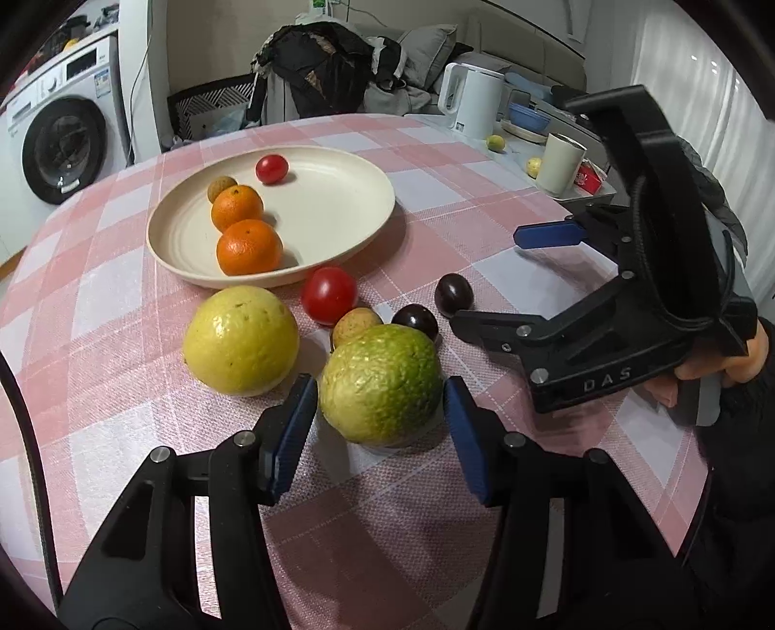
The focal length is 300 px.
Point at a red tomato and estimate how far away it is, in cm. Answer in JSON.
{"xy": [329, 294], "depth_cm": 14.4}
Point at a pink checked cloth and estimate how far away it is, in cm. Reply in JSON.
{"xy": [380, 541], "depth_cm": 9.3}
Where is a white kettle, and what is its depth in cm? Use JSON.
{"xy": [472, 90], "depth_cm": 63.7}
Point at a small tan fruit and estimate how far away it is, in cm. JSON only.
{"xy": [219, 184], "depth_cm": 20.7}
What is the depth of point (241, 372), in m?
0.104
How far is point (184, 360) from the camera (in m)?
0.136
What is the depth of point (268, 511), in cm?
9.6
